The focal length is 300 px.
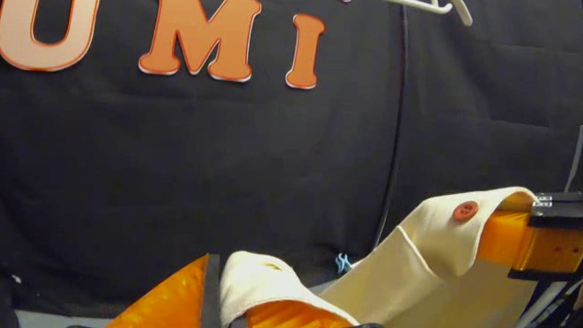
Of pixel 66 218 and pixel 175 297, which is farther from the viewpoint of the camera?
pixel 66 218

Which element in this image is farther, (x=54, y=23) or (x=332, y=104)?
(x=332, y=104)

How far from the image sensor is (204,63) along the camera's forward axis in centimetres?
73.0

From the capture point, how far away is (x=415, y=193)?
1248 mm

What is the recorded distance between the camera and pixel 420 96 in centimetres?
118.5

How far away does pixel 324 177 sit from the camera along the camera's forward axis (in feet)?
3.544

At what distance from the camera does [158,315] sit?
0.247 feet

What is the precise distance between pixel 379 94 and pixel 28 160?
3.915 ft

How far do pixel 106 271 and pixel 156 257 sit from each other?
0.188 meters

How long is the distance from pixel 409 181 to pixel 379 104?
0.434 metres

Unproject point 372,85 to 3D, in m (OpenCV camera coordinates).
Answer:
(0.314, -0.316, 1.041)

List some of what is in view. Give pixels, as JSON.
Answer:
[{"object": "cream buttoned cloth garment", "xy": [427, 266]}]

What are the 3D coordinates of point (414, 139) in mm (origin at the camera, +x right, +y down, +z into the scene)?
(552, -103, 1227)

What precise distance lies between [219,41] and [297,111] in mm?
349

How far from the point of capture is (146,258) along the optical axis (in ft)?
2.697

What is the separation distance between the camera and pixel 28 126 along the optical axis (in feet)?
1.697

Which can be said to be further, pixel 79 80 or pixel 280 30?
pixel 280 30

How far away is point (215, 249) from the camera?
943 millimetres
